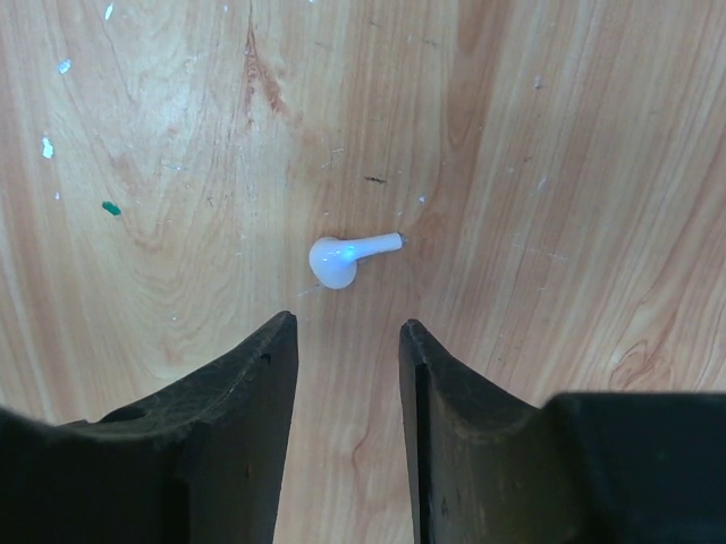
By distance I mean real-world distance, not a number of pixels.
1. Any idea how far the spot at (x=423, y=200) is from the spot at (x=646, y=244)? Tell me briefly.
About 8.5 centimetres apart.
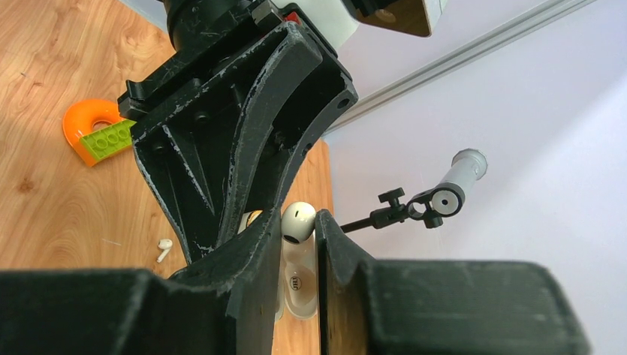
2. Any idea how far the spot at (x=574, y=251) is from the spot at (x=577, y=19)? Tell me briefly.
About 44.8 centimetres apart.
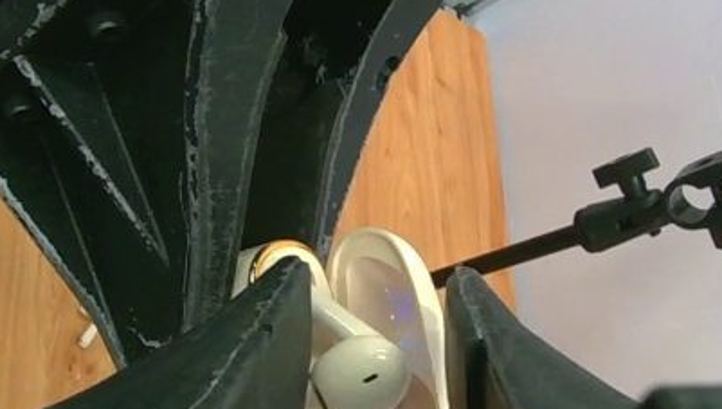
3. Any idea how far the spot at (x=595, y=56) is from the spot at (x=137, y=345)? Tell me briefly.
About 68.9 centimetres apart.
